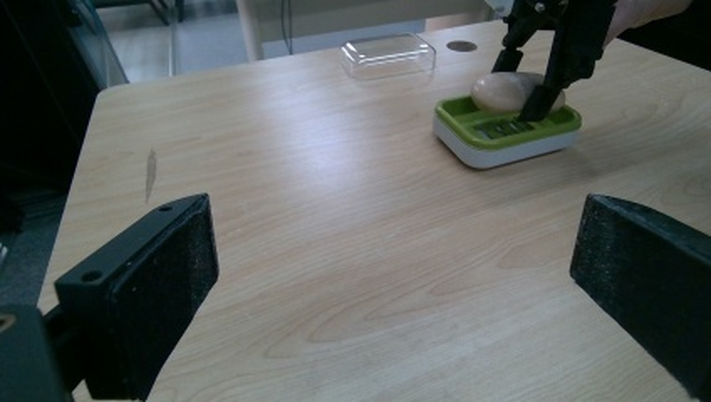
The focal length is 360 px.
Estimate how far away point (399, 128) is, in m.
0.420
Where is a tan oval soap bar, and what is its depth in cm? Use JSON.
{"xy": [502, 89], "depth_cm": 34.2}
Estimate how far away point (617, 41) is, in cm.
59.6
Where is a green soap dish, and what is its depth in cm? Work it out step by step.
Location: (492, 139)
Opposite edges: (435, 128), (571, 142)
Span in the image = √((571 - 435)² + (142 - 128)²) = 137 px
Actual span ≈ 13.5 cm
Distance from the camera = focal length · actual span / span in the image = 360 · 13.5 / 137 = 35.5 cm
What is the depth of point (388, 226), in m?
0.306
